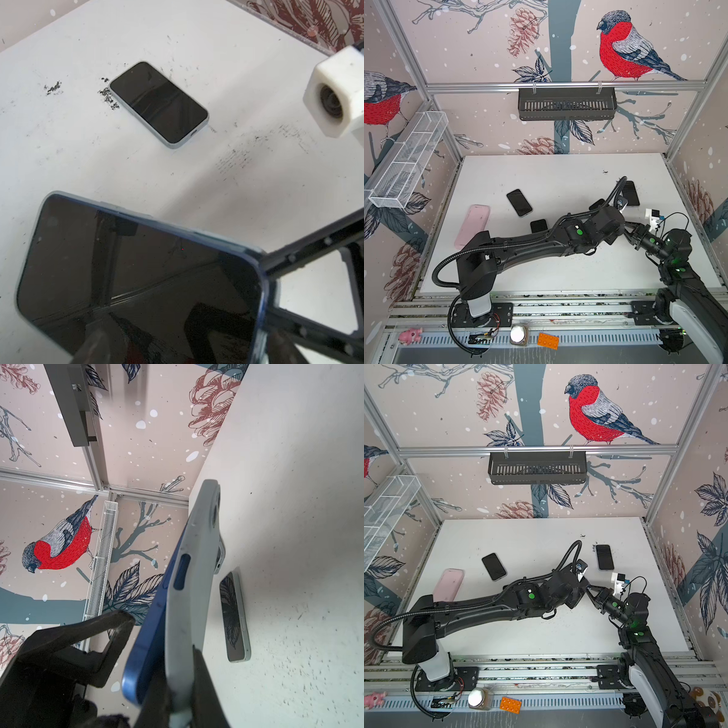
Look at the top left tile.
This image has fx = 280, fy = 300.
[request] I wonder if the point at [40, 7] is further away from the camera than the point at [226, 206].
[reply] Yep.
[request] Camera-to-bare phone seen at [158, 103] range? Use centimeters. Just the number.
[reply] 39.3
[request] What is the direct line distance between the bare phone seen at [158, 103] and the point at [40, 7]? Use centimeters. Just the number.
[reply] 31.1
